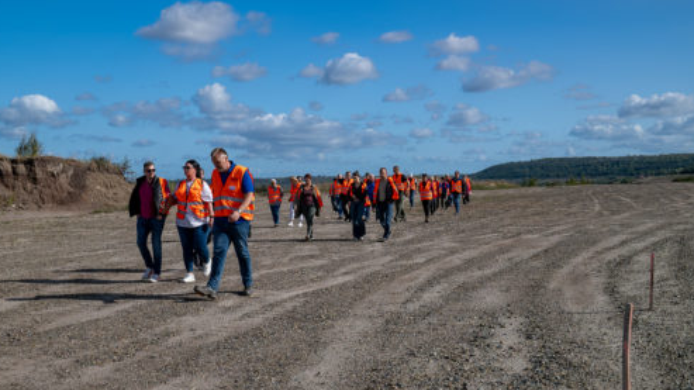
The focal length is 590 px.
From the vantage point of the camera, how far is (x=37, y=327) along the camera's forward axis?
7311 mm

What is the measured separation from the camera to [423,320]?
765 centimetres

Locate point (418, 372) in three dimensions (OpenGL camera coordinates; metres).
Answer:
(0.68, -1.71, -5.69)

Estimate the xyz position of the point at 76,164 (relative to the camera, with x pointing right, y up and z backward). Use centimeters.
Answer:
(-1750, 199, -3676)

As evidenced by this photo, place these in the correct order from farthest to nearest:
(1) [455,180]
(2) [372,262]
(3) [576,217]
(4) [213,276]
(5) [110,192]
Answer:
(5) [110,192], (1) [455,180], (3) [576,217], (2) [372,262], (4) [213,276]

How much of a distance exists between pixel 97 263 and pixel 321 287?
5.93m

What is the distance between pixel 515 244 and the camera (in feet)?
50.4

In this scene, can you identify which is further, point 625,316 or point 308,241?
point 308,241

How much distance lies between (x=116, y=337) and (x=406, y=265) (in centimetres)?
669

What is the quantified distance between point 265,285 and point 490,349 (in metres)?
4.82

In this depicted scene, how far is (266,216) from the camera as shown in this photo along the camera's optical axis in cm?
2850

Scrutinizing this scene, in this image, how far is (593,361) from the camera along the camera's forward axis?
5998 mm

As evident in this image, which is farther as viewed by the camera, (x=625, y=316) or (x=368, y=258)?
(x=368, y=258)

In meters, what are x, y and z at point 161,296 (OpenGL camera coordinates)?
(-2.99, -1.63, -9.21)

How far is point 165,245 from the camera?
16.2 meters

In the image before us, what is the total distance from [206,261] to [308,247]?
5499mm

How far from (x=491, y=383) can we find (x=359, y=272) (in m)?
6.11

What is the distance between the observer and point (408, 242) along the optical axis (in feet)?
54.0

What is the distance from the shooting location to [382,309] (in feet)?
27.2

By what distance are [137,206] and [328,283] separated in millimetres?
3662

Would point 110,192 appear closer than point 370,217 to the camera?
No

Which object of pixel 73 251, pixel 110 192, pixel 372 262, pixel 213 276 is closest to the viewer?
pixel 213 276

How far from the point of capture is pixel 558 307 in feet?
27.2
